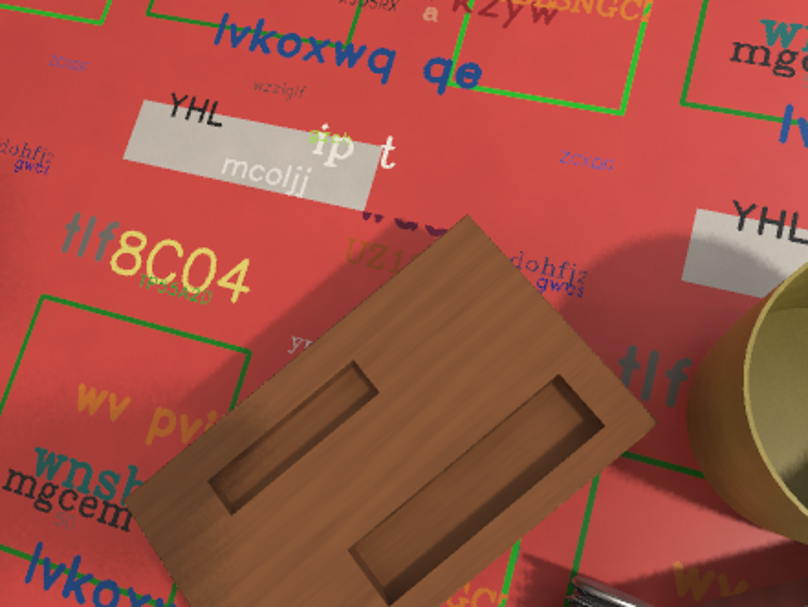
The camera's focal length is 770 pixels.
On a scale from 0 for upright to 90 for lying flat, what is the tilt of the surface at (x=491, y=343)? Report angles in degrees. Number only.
90
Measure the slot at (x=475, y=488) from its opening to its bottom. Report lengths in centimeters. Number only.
1
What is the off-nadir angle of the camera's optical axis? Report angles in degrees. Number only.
16
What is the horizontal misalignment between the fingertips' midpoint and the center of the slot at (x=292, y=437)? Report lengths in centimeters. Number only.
6
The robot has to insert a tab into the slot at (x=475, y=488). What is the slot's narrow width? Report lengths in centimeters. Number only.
2
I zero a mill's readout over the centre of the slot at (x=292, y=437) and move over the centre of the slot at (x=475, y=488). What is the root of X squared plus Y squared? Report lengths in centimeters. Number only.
5
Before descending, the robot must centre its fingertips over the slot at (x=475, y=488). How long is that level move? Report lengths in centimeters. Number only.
2
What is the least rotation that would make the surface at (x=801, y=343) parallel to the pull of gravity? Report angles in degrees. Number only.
90
